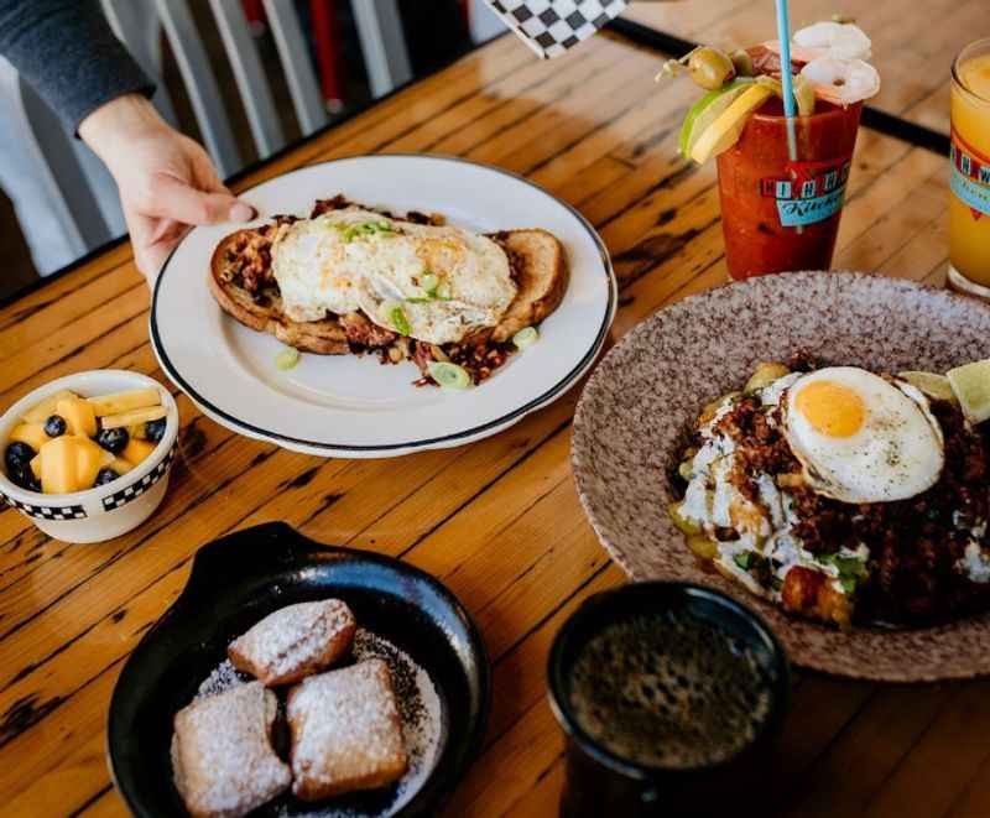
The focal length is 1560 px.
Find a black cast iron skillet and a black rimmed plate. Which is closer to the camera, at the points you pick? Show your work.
Black cast iron skillet: at (253, 597), depth ≈ 75.7 cm
Black rimmed plate: at (363, 381), depth ≈ 88.9 cm
Compare the depths: 75.7 < 88.9
Closer: black cast iron skillet
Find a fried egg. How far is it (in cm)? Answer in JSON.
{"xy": [394, 275], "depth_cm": 89.8}
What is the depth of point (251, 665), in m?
0.722
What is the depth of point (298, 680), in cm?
72.0
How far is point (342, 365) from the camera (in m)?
0.900
